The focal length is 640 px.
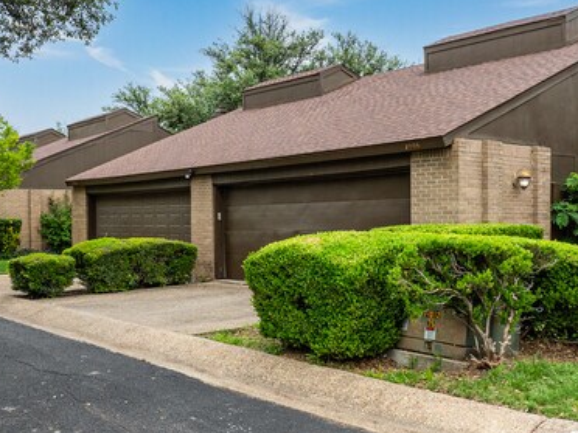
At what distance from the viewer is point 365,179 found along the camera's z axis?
40.4 feet

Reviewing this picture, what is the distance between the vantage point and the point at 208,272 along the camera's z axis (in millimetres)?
15069

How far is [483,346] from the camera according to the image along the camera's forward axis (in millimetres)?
6417

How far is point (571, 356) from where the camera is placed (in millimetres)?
7057

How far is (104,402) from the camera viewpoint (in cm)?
566

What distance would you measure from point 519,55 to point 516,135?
3938 mm

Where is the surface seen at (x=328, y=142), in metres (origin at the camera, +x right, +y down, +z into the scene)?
(0.78, -1.50, 12.85)

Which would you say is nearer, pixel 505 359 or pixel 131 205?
pixel 505 359

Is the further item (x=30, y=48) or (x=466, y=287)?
(x=30, y=48)

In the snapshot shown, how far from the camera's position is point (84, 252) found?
1323cm

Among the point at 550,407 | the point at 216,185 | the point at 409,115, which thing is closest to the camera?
the point at 550,407

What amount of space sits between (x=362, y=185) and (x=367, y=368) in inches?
241

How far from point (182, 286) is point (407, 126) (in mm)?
6065

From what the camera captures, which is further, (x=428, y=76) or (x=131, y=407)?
(x=428, y=76)

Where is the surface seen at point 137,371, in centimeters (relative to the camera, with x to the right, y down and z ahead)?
(-162, 166, 686)

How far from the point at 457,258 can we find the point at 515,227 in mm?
3563

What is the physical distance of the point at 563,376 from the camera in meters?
5.94

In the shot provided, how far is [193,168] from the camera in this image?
15.2 m

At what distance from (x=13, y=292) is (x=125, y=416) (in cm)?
928

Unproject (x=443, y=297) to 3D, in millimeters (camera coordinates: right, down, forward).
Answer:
(1441, 751, 6265)

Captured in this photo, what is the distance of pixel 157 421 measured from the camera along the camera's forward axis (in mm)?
5178

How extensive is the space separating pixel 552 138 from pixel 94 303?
30.0 feet

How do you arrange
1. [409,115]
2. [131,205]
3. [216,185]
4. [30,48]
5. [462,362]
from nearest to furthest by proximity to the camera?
[462,362], [30,48], [409,115], [216,185], [131,205]
